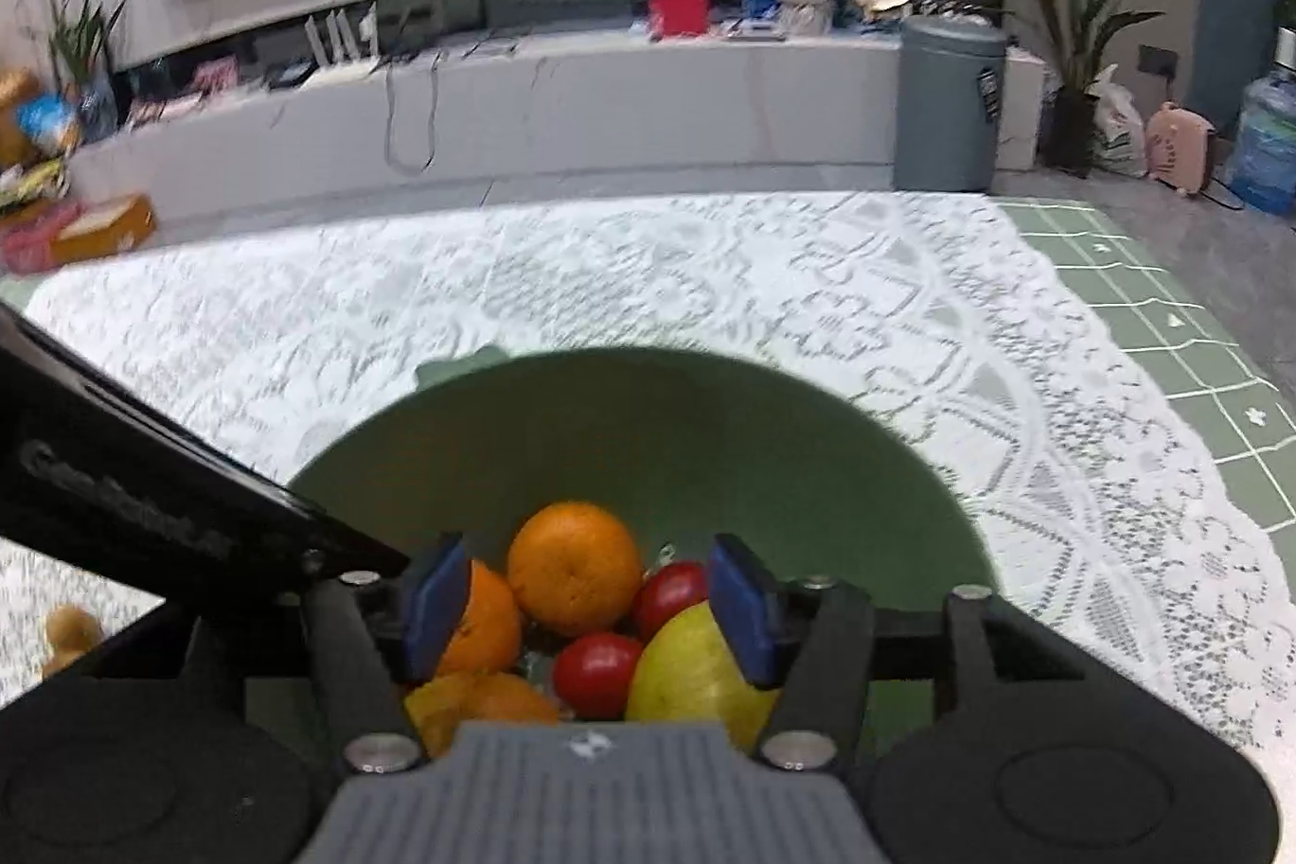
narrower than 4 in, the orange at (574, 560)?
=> yes
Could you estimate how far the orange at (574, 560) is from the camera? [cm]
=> approx. 22.1 cm
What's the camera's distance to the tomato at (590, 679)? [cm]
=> approx. 19.7 cm
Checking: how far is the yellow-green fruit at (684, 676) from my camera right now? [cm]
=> approx. 16.1 cm
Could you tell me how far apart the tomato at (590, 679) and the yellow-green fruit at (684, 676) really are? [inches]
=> approx. 1.8 in
